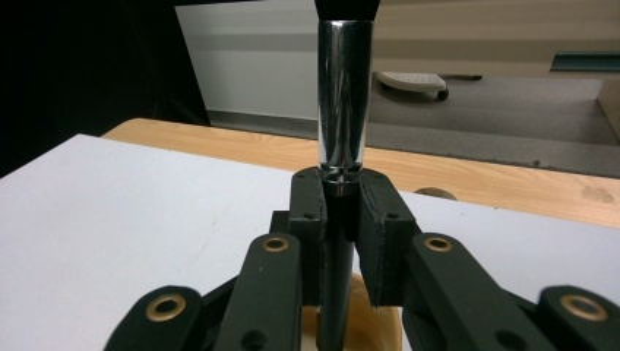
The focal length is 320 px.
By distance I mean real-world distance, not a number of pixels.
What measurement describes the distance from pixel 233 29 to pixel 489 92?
1.384 m

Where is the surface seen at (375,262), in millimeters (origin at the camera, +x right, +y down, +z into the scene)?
(16, 21, 77)

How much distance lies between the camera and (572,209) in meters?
0.296

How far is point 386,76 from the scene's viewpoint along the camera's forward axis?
181.7 cm

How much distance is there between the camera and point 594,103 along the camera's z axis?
153.2 cm

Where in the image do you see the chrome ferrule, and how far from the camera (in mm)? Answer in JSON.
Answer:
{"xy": [344, 103], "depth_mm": 83}

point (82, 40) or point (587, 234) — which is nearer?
point (587, 234)

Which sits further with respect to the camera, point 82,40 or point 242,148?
point 82,40

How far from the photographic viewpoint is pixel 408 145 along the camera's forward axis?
4.734ft

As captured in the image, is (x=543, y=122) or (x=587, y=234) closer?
(x=587, y=234)

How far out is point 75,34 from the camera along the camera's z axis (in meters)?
1.071

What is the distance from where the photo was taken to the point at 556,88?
1687 mm

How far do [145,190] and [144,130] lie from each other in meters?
0.213

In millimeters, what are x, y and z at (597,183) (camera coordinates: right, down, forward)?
(291, 8, 318)

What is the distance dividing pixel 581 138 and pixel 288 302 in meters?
1.739

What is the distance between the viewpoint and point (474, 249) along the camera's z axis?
0.255 m

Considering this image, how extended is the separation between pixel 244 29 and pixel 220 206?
4.185ft

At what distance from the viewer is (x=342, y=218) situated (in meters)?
0.096
